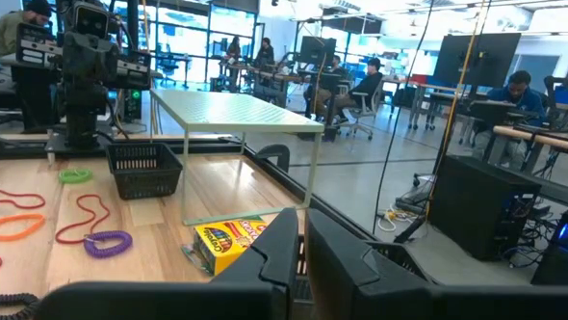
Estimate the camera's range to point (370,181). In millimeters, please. 3283 millimeters or so.
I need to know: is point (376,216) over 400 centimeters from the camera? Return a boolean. false
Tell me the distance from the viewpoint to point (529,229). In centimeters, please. Around 214.5 centimeters.
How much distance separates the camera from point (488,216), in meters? Somewhere near 2.009 meters.
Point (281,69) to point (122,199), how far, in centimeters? Looks like 454.6 centimeters.
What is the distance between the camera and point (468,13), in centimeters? I'd say 460.7 centimeters.
